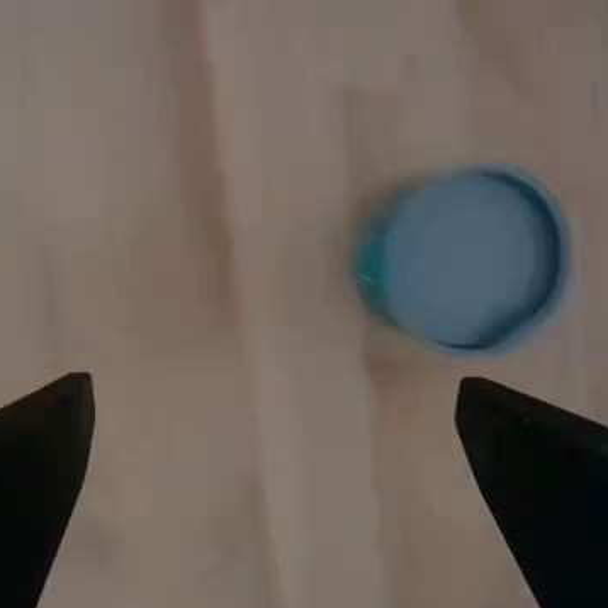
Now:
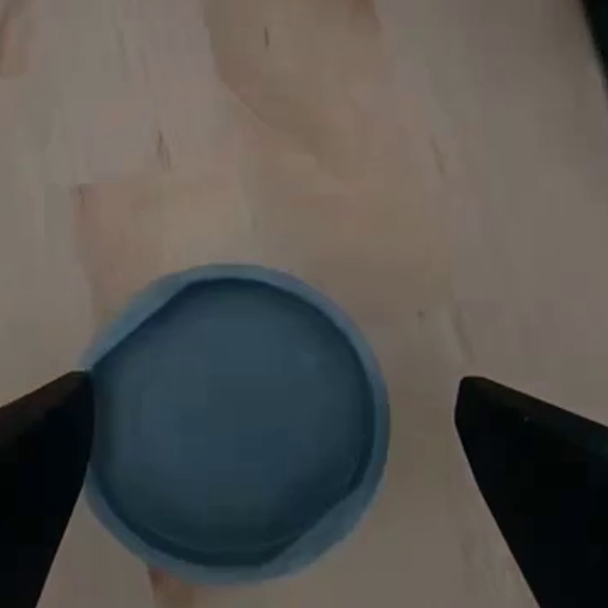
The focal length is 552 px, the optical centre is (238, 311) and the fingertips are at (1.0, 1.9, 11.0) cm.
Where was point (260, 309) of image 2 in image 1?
[492, 193]
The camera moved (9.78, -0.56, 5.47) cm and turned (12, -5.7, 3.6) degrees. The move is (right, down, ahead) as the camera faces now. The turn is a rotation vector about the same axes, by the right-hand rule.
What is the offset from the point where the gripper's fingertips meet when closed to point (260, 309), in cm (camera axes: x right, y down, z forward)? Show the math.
Match in image 1: (492, 193)
Lens distortion: small
Corrected for the turn = (492, 193) rotated by (-12, 5.7, -3.6) degrees = (550, 290)
Shift in x = 550 - 260 = 290 px
Pixels from centre = 550 - 238 = 312 px
Depth = (focal length · move right - pixels from centre · move ahead) / shift = (552 · 9.78 - 312 · 5.47) / 290 = (5398.56 - 1706.64) / 290 = 3691.92 / 290 = 12.7 cm
Right of the camera = (x - centre x) · depth / focal length = (260 - 238) · 12.7 / 552 = 0.5 cm
Down from the camera = (y - centre y) · depth / focal length = (309 - 311) · 12.7 / 552 = 0.0 cm
From the fingertips = (right, down, depth) - fingertips = (0.5, 0.0, 12.7) - (1.0, 1.9, 11.0) = (-0.5, -1.9, 1.7) cm
Between the fingers? no
